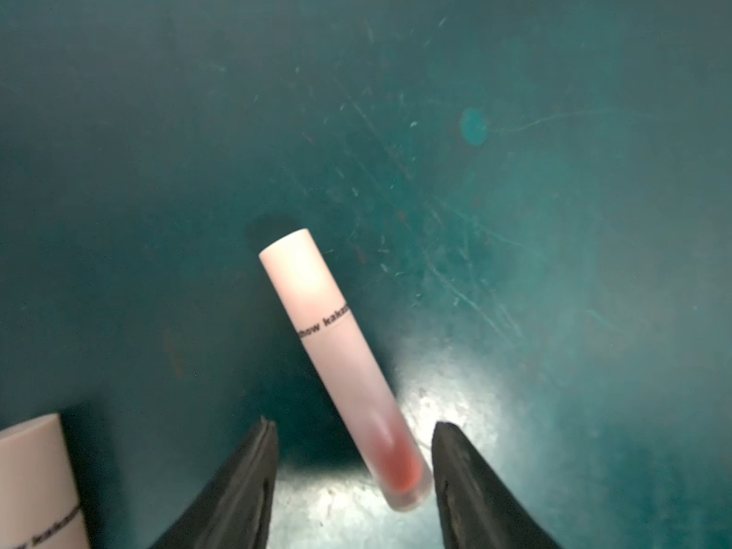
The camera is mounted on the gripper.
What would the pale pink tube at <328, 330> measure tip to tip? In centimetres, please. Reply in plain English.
The real-world length of the pale pink tube at <328, 330> comes to approximately 9.0 centimetres.
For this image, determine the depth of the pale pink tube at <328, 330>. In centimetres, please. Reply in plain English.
Looking through the camera, the pale pink tube at <328, 330> is about 9.9 centimetres away.
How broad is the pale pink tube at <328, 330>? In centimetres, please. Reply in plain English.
Edge to edge, the pale pink tube at <328, 330> spans 1.8 centimetres.
